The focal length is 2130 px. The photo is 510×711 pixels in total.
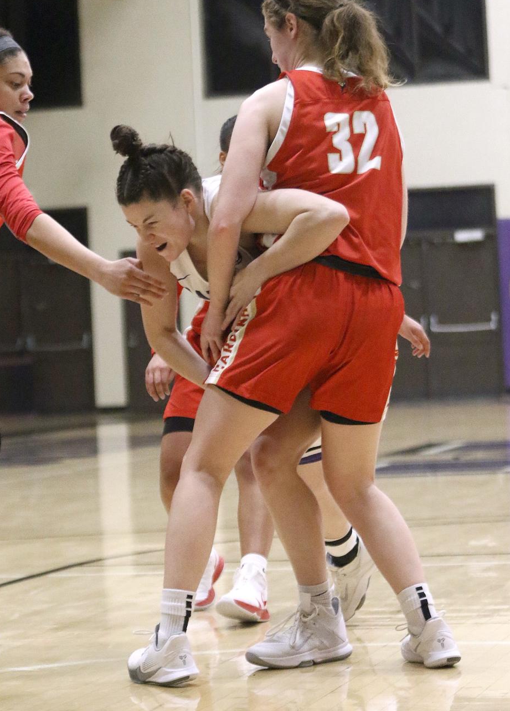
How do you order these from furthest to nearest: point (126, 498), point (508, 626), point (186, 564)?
point (126, 498)
point (508, 626)
point (186, 564)

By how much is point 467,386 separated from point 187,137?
515cm

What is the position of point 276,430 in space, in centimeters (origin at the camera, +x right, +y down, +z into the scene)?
(5, 18, 504)

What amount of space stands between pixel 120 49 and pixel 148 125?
1137 mm

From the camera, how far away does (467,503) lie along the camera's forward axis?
1016 centimetres

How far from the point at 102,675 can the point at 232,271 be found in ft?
3.39

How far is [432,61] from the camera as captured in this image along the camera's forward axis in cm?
2850

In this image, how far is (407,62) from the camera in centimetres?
2858

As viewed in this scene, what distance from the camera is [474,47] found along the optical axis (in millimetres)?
28265

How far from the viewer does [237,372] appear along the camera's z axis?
4.70 m

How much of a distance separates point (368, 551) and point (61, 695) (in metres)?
0.82

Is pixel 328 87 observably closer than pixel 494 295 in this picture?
Yes

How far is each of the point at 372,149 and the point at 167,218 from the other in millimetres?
496

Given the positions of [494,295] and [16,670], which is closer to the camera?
[16,670]

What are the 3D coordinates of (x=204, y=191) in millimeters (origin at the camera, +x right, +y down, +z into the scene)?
(-124, -400, 5176)

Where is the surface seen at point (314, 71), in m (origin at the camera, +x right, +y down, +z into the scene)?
(0.14, -0.65, 4.85)

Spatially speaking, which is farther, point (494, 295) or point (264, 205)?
point (494, 295)

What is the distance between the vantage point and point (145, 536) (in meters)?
9.30

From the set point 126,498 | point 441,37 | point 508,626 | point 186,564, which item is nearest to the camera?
point 186,564

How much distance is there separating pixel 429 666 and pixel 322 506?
1.15 meters

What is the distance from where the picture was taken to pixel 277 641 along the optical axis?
201 inches

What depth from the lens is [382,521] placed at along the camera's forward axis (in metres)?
4.95

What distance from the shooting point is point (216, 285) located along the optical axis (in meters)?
4.84
